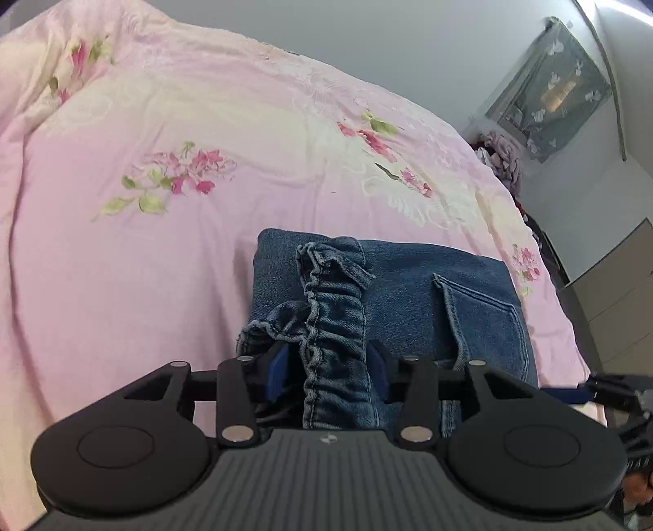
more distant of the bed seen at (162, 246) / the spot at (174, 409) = bed seen at (162, 246)
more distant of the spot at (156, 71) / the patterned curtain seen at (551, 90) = patterned curtain seen at (551, 90)
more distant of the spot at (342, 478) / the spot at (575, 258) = spot at (575, 258)
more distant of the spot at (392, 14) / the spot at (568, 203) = spot at (568, 203)
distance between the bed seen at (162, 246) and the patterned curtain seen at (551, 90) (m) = 2.583
